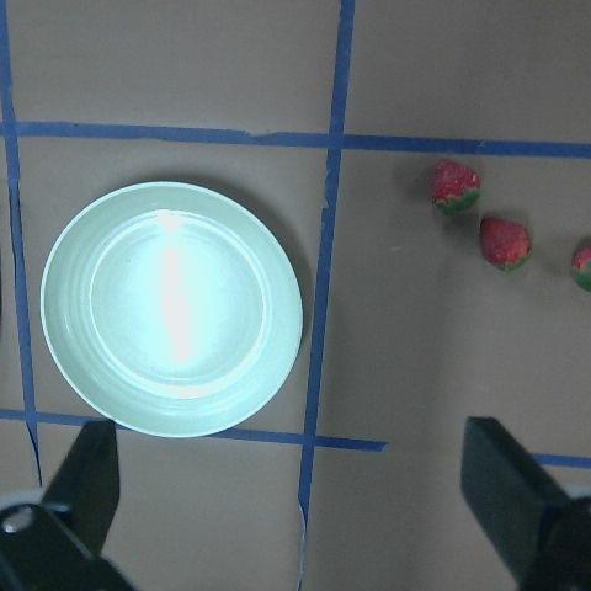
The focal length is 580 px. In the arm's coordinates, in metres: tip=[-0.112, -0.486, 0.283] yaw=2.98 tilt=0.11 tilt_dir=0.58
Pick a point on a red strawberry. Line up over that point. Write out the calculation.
Red strawberry: at (457, 184)
Where the gripper would land: (301, 241)
Offset right in the image ≈ 0.102 m
Offset up in the image ≈ 0.044 m
Image right, in the arm's axes = (cos(yaw), sin(yaw)) = (cos(2.98), sin(2.98)) = (-0.987, 0.161)
Image up, in the arm's axes = (-sin(yaw), cos(yaw)) = (-0.161, -0.987)
Move = offset right × image right + offset up × image up = 0.102 × (-0.987, 0.161) + 0.044 × (-0.161, -0.987) = (-0.108, -0.027) m
Target = tip + move = (-0.112, -0.486) + (-0.108, -0.027) = (-0.220, -0.513) m
Length of the move = √((-0.108)² + (-0.027)²) = 0.111 m
Lined up before the move (within 0.02 m)? 0.111 ≥ 0.02, so no
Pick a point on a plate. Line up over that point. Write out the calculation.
Plate: at (172, 313)
Where the gripper would land: (301, 241)
Offset right in the image ≈ -0.097 m
Offset up in the image ≈ -0.055 m
Image right, in the arm's axes = (cos(yaw), sin(yaw)) = (cos(2.98), sin(2.98)) = (-0.987, 0.161)
Image up, in the arm's axes = (-sin(yaw), cos(yaw)) = (-0.161, -0.987)
Move = offset right × image right + offset up × image up = -0.097 × (-0.987, 0.161) + (-0.055) × (-0.161, -0.987) = (0.105, 0.039) m
Target = tip + move = (-0.112, -0.486) + (0.105, 0.039) = (-0.007, -0.447) m
Length of the move = √(0.105² + 0.039²) = 0.112 m
Lined up before the move (within 0.02 m)? 0.112 ≥ 0.02, so no
